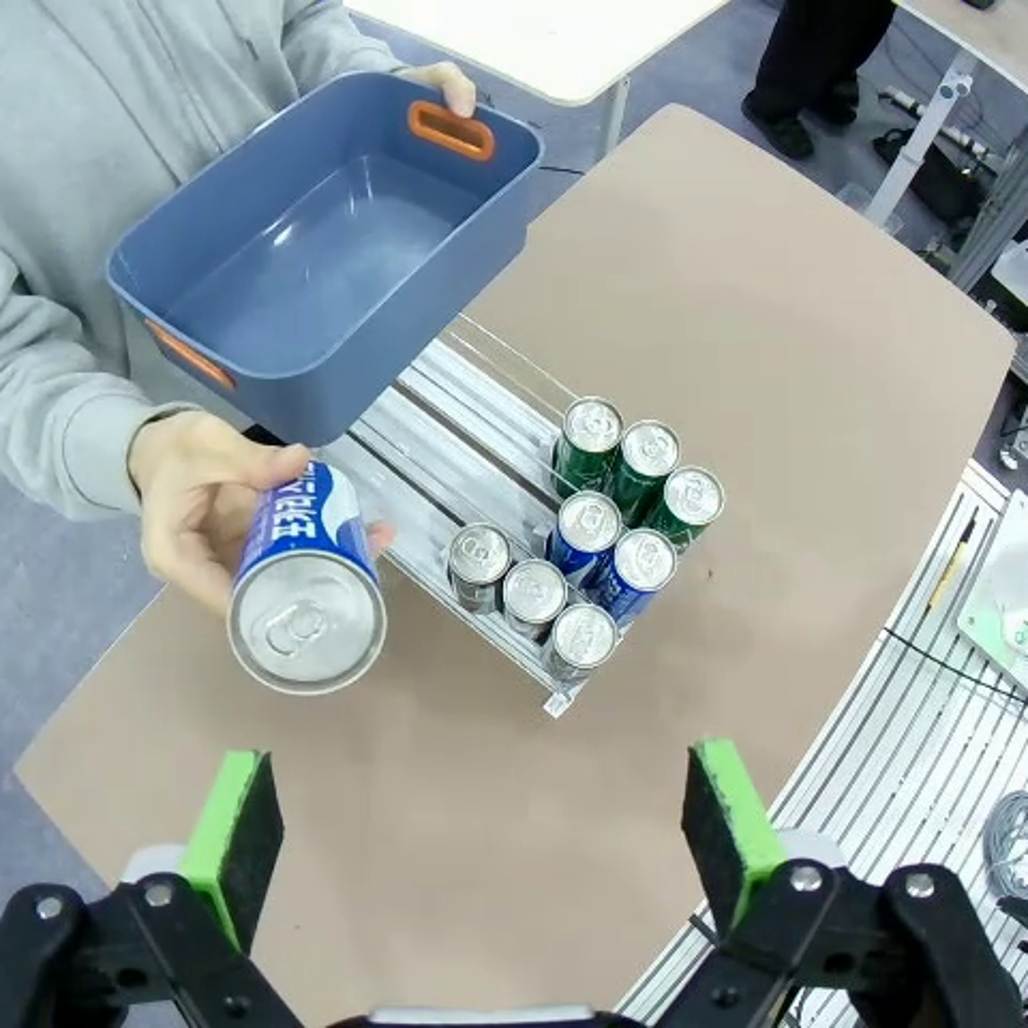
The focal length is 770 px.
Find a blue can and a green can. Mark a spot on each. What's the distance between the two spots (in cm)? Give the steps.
Blue can: at (635, 572), depth ≈ 59.8 cm
Green can: at (592, 429), depth ≈ 64.0 cm
Difference in the image plane ≈ 12.1 cm
Depth difference = 64.0 − 59.8 = 4.2 cm
Total distance = √(difference in the image plane² + depth difference²) = √(12.1² + 4.2²) = 12.8 cm
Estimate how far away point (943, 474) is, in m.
0.79
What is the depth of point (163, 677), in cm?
70.5
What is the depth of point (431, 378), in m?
0.81
